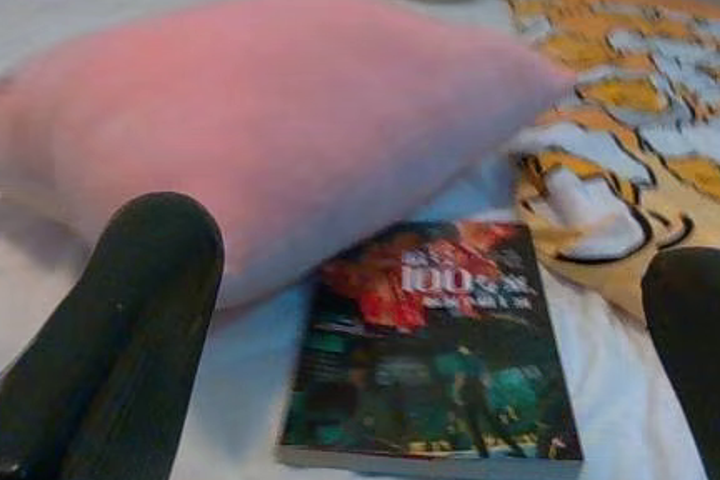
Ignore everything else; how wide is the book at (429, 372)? 13.8 centimeters
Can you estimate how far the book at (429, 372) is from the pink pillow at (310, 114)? 15.0 centimeters
